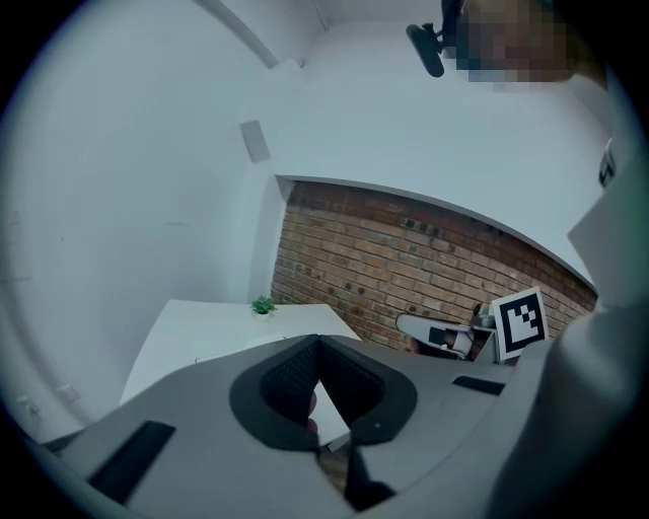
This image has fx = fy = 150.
depth order pixel (263, 336) vs pixel (235, 216) - farther	Pixel (235, 216)
range to pixel (402, 267)	0.730m
distance camera to pixel (438, 159)	0.490m
depth to pixel (197, 296)	0.671m
lens-to-pixel (371, 129) distance	0.575m
pixel (182, 244) depth from viewpoint	0.552m
